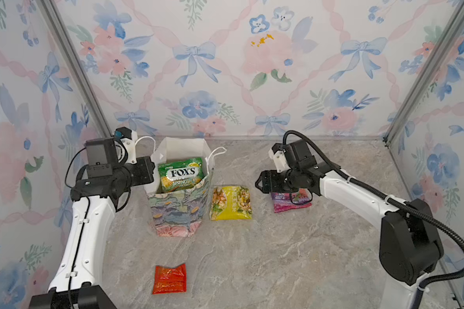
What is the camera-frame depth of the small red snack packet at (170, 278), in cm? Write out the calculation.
Edges: (153, 279), (186, 278)
Physical span ≈ 9.5 cm
Apparent span = √((186 - 153)² + (279 - 278)²) = 33 px
Focal length ≈ 290 px
Distance from the camera = focal length · physical span / apparent span = 290 · 9.5 / 33 = 83.5 cm
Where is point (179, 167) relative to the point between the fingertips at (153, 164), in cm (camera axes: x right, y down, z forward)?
6.5, 0.7, 5.0
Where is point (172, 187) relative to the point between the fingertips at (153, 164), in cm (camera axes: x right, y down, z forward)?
4.9, 6.5, 2.7
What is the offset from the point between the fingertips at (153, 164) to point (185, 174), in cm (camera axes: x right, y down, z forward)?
8.1, 3.0, 4.8
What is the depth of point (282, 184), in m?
0.821
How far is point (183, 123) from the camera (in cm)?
121.7
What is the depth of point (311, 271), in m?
0.883
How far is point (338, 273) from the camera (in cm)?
88.1
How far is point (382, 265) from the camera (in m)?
0.555
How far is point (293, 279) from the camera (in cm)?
87.1
